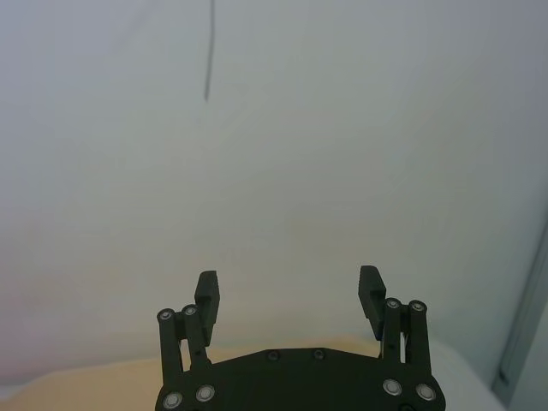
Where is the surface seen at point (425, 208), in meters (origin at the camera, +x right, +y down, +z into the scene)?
(0.151, 0.003, 0.335)

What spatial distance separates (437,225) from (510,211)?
0.257 feet

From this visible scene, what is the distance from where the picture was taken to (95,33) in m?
0.240

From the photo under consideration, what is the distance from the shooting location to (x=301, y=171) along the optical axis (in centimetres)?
30.7

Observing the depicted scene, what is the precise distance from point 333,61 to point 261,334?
0.296 m

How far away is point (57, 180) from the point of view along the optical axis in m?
0.296

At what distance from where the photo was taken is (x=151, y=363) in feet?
1.061

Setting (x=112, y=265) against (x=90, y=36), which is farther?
(x=112, y=265)

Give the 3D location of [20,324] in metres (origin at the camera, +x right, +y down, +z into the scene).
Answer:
(-0.276, 0.130, 0.361)

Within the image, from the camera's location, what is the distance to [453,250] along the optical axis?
360 millimetres

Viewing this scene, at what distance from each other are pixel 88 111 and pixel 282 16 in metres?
0.169

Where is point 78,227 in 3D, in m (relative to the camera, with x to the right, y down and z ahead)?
(-0.189, 0.021, 0.320)

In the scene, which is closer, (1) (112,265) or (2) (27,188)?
(2) (27,188)

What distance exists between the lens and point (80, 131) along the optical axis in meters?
0.276

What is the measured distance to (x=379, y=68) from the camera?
0.886 feet

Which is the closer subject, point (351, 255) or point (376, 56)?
point (376, 56)

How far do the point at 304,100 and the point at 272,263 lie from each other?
16.7 cm

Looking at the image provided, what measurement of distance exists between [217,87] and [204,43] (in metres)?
0.033

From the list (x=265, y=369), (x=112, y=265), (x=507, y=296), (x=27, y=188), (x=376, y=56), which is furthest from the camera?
(x=507, y=296)

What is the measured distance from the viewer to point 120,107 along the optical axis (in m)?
0.268

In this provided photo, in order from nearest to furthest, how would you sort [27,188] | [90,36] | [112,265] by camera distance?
1. [90,36]
2. [27,188]
3. [112,265]

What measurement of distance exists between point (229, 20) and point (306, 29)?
0.057 meters

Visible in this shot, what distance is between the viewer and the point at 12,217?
310mm
